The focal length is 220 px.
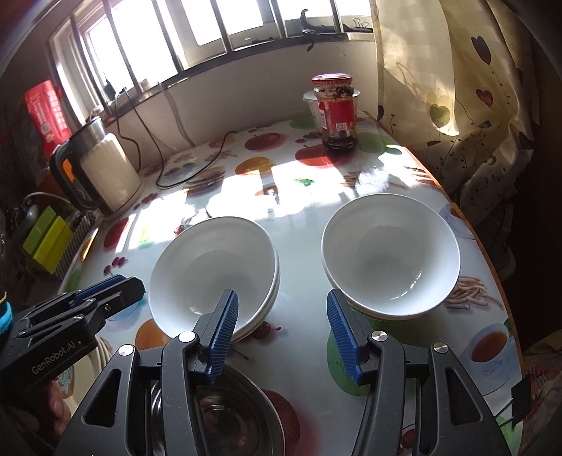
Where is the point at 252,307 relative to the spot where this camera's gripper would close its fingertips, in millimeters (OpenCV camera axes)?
(-23, 17, 30)

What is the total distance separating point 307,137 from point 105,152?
0.451 m

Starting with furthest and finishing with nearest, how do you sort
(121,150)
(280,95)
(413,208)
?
(280,95), (121,150), (413,208)

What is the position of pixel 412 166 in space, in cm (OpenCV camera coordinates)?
(20.7, -11.2, 28.0)

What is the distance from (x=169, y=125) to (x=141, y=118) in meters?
0.100

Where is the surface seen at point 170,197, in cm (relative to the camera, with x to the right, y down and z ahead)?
(-22.0, -8.1, 38.4)

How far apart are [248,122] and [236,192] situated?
304mm

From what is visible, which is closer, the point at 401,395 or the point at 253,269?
the point at 401,395

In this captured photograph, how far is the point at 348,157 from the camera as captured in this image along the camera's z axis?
33.1 centimetres

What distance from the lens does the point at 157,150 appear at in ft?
1.768

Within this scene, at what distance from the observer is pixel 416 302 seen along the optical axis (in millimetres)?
128

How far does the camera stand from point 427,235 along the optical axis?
0.153 meters

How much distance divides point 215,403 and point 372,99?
0.680 m

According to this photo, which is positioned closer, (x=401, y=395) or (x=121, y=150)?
(x=401, y=395)

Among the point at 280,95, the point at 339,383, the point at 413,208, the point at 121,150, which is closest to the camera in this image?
the point at 339,383

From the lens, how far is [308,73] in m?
0.421

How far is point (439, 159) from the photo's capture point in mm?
350

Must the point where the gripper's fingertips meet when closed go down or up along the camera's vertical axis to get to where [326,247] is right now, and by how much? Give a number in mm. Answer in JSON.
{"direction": "up", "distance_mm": 30}

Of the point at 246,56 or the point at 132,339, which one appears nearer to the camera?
the point at 132,339

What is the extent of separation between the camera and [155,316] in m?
0.136

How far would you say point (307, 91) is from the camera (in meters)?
0.457

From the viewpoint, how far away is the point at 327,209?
0.264 m

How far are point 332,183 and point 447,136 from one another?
12.13 inches

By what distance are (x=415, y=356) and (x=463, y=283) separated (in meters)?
0.162

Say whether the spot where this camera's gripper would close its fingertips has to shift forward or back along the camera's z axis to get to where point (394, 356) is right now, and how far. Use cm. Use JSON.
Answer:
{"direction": "back", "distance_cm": 7.1}

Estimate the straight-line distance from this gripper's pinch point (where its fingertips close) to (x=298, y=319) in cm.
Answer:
6.9

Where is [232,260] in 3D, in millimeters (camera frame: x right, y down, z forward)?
(-41, 19, 182)
